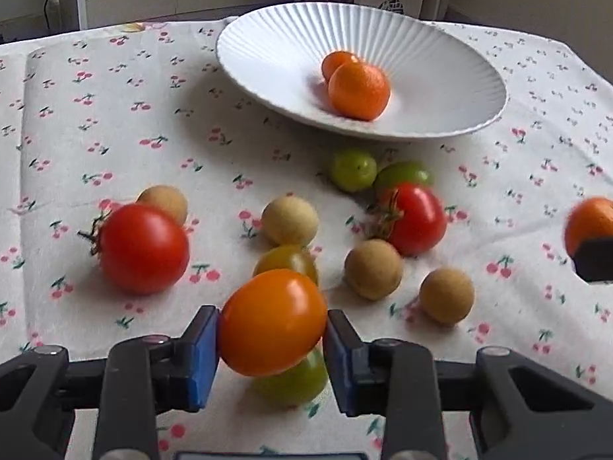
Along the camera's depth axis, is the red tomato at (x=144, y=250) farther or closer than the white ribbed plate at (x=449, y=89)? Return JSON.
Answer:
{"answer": "closer"}
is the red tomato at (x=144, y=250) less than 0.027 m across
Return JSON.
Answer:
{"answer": false}
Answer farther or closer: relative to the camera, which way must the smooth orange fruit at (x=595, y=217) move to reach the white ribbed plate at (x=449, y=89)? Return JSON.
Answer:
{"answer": "farther"}
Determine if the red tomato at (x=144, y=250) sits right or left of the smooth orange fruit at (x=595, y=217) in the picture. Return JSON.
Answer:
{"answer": "left"}
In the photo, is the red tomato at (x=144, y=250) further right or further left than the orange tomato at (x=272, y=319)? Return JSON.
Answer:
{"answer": "left"}
